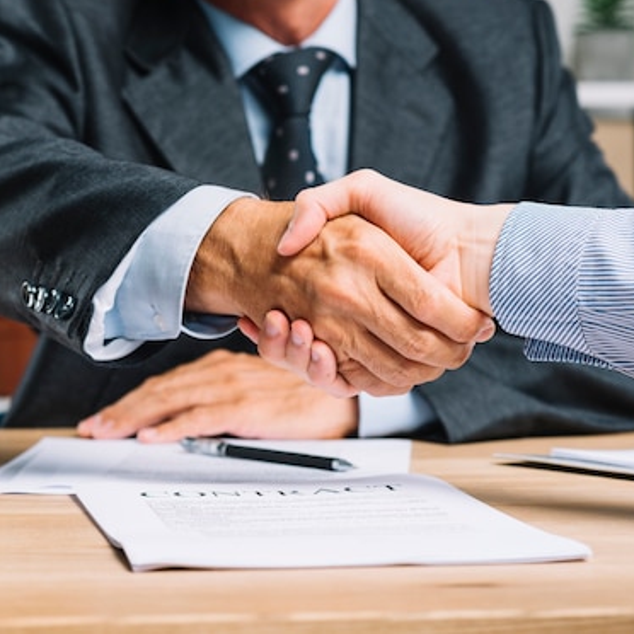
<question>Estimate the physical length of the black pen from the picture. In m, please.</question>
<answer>Best guess, 0.12 metres.</answer>
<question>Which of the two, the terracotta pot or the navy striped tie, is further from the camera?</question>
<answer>The terracotta pot.</answer>
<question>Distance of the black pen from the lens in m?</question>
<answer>1.46 metres or so.</answer>
